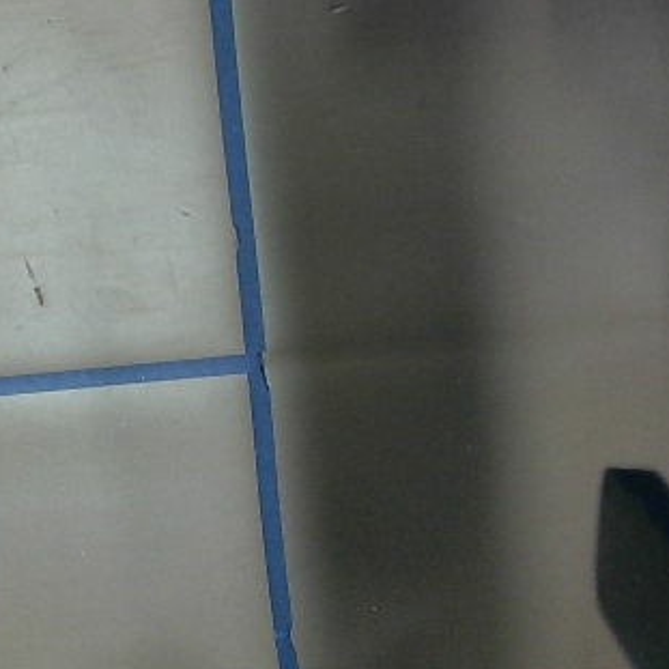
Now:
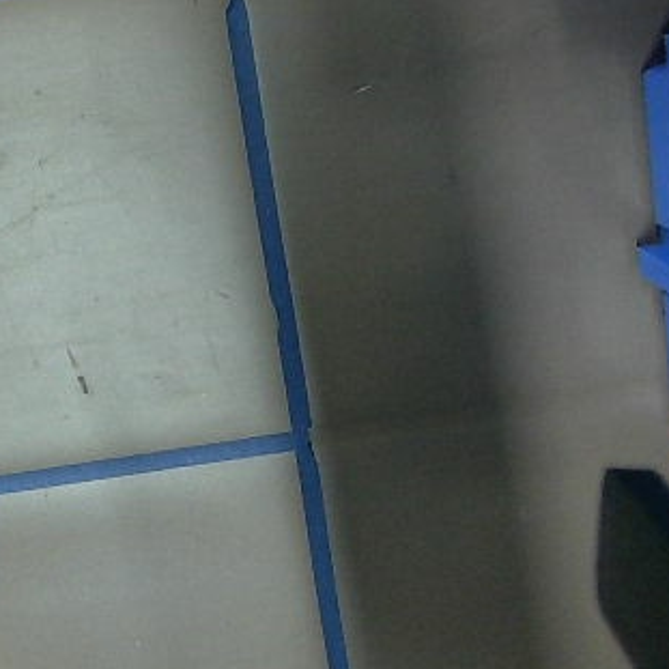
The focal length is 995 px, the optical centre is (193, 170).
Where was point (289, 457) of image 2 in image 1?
[240, 379]
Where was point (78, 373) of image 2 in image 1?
[34, 284]
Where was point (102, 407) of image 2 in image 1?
[56, 319]
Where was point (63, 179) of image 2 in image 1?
[27, 85]
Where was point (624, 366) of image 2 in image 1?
[584, 307]
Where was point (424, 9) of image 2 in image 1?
out of view
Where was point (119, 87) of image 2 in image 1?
out of view
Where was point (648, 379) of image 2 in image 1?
[607, 321]
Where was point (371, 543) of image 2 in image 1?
[319, 467]
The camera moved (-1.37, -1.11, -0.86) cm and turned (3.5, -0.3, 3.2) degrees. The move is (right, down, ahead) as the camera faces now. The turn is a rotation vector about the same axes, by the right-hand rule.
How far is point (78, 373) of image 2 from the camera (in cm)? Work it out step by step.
Same point in image 1: (34, 284)
Lens distortion: small
Corrected for the turn = (34, 284) rotated by (-3.5, 0.3, -3.2) degrees = (46, 355)
Shift in x = 46 - 78 = -32 px
Pixels from centre = 46 - 193 = -147 px
Depth = (focal length * move right - pixels from centre * move ahead) / shift = (995 * (-1.37) - (-147) * (-0.86)) / (-32) = (-1363.15 - 126.42) / (-32) = -1489.57 / (-32) = 46.5 cm
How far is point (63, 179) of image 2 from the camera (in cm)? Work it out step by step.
Same point in image 1: (27, 85)
Lens distortion: small
Corrected for the turn = (27, 85) rotated by (-3.5, 0.3, -3.2) degrees = (30, 155)
Shift in x = 30 - 63 = -33 px
Pixels from centre = 30 - 193 = -163 px
Depth = (focal length * move right - pixels from centre * move ahead) / shift = (995 * (-1.37) - (-163) * (-0.86)) / (-33) = (-1363.15 - 140.18) / (-33) = -1503.33 / (-33) = 45.6 cm
